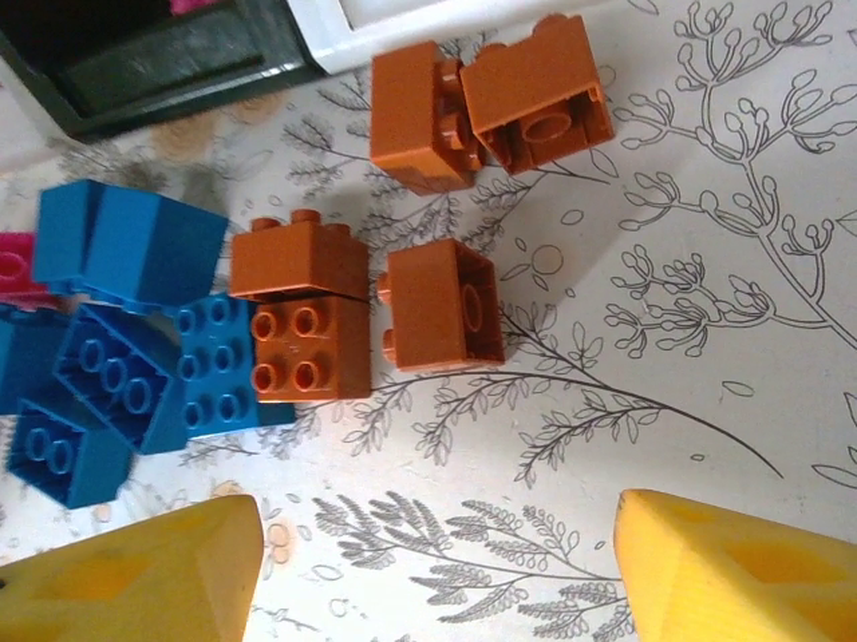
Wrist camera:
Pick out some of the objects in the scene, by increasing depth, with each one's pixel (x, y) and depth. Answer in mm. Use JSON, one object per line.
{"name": "orange toy brick", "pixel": [533, 102], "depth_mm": 124}
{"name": "orange toy brick", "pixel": [442, 296], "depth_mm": 129}
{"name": "orange toy brick", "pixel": [422, 137], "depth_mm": 136}
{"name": "orange toy brick", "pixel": [273, 261], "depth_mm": 153}
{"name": "orange toy brick", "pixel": [309, 349], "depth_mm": 159}
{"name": "blue toy brick", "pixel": [216, 364], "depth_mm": 171}
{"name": "blue toy brick", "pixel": [149, 252], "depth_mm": 180}
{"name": "dark green plastic bin", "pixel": [101, 68], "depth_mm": 180}
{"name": "blue toy brick", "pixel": [119, 365], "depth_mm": 199}
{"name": "blue toy brick", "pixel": [67, 213], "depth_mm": 201}
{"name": "blue toy brick", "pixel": [60, 448], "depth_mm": 206}
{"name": "blue toy brick", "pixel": [31, 343], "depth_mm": 216}
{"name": "pink toy brick", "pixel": [18, 288], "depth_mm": 232}

